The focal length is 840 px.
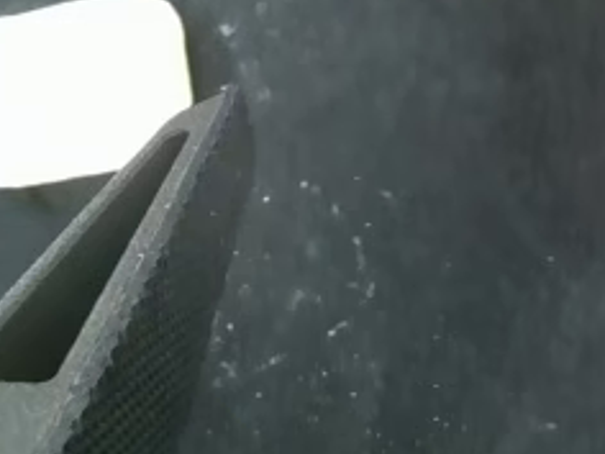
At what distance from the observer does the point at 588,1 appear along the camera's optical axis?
0.885 ft

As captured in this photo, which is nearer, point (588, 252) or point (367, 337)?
point (588, 252)

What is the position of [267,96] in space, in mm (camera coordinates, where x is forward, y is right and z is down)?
(312, -11, -48)

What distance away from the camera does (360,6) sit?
30.0cm

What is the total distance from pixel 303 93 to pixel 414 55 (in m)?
0.04

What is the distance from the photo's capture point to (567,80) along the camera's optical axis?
27.2 centimetres

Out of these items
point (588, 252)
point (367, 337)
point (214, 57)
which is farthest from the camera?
point (214, 57)

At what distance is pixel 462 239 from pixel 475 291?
1.8 centimetres

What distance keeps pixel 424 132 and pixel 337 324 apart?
74 millimetres

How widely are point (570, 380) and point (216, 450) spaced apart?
0.13 m

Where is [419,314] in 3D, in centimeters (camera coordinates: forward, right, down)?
(28.9, 4.1, 3.0)

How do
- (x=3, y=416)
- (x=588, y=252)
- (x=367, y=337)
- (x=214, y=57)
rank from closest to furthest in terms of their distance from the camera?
(x=3, y=416)
(x=588, y=252)
(x=367, y=337)
(x=214, y=57)

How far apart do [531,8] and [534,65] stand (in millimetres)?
20

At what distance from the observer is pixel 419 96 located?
0.29m

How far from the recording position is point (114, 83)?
313mm

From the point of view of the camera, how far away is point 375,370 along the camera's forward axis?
29.4cm

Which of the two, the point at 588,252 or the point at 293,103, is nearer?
the point at 588,252

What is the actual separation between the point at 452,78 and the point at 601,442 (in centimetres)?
13.3

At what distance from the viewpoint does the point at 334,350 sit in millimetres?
300

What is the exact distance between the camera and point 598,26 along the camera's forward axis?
0.27 m

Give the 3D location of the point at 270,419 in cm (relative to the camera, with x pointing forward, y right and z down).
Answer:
(30.7, -0.9, 6.7)

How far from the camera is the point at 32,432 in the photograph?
8.0 cm

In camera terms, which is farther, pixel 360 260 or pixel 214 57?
pixel 214 57
